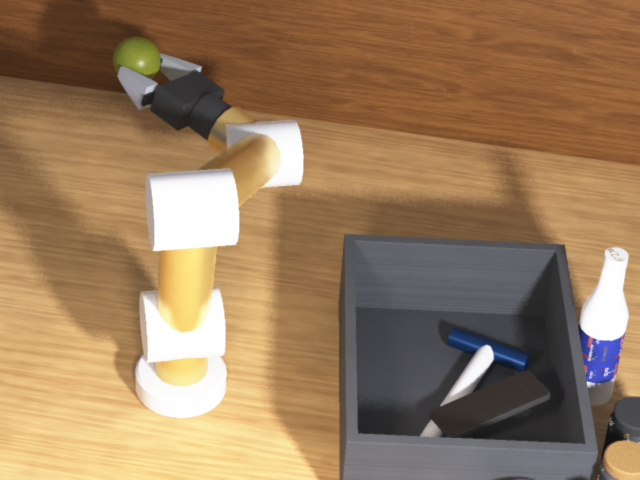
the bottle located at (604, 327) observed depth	239 centimetres.
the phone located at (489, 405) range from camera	238 centimetres.
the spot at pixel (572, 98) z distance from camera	286 centimetres.
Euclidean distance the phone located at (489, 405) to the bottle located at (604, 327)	18 centimetres.
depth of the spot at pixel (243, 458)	236 centimetres.
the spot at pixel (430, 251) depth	254 centimetres.
